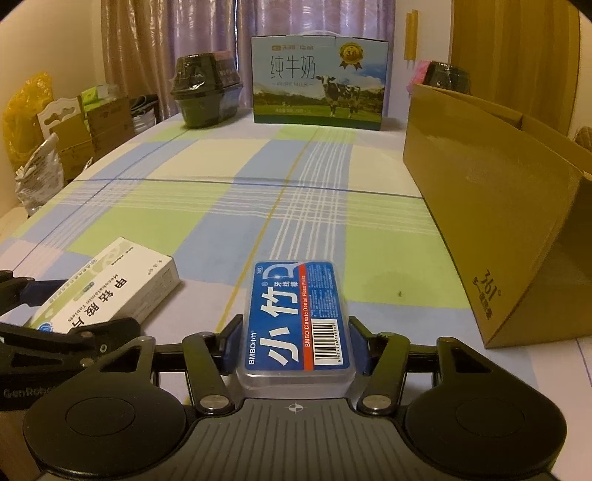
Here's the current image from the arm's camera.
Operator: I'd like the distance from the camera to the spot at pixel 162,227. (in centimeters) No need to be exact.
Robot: 26 centimeters
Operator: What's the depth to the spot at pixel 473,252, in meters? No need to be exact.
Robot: 0.18 meters
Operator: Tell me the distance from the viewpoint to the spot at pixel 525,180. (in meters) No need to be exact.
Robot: 0.11 meters
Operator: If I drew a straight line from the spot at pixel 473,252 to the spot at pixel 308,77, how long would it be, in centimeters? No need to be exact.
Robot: 47 centimeters
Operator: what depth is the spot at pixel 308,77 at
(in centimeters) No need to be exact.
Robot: 47 centimeters
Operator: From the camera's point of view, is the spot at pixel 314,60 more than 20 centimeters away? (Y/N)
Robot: Y
